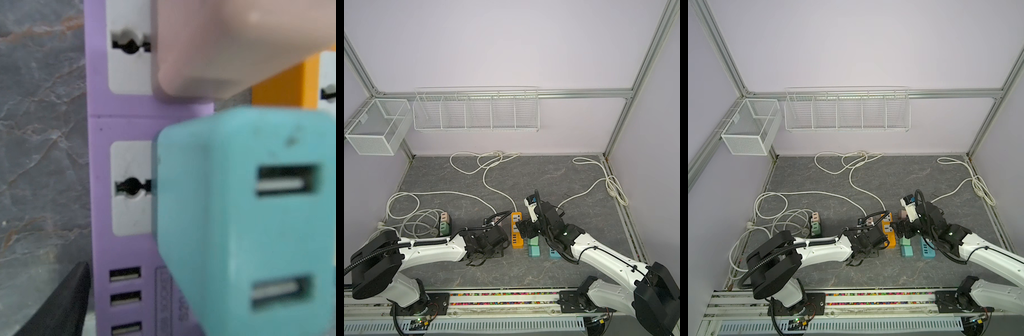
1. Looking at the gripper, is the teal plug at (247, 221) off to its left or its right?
right
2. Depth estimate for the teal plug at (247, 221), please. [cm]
3.0 cm
